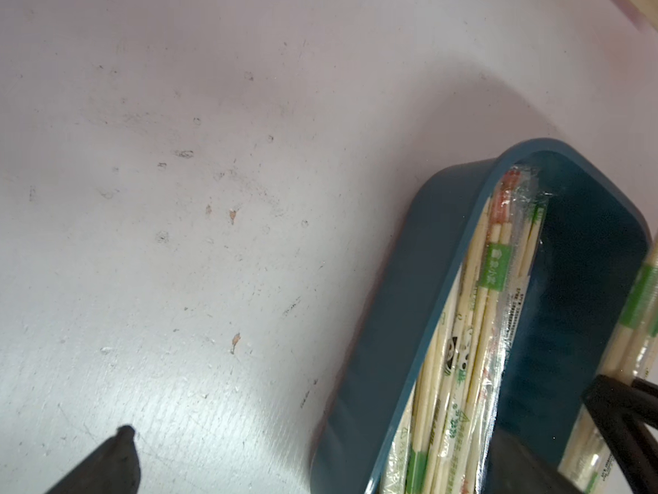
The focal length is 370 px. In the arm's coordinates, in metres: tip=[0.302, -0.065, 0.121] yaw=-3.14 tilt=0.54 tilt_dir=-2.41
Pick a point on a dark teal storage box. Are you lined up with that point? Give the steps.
Dark teal storage box: at (594, 233)
Going straight down, the gripper lands at: (223, 328)
Offset right in the image ≈ 0.236 m
Offset up in the image ≈ 0.041 m
Image right, in the arm's axes = (cos(yaw), sin(yaw)) = (cos(-3.14), sin(-3.14)) = (-1.000, -0.002)
Image up, in the arm's axes = (-sin(yaw), cos(yaw)) = (0.002, -1.000)
Move = offset right × image right + offset up × image up = 0.236 × (-1.000, -0.002) + 0.041 × (0.002, -1.000) = (-0.236, -0.041) m
New position = tip + move = (0.302, -0.065) + (-0.236, -0.041) = (0.066, -0.106) m
Length of the move = √((-0.236)² + (-0.041)²) = 0.240 m
Lined up (within 0.02 m)? 0.240 ≥ 0.02, so no
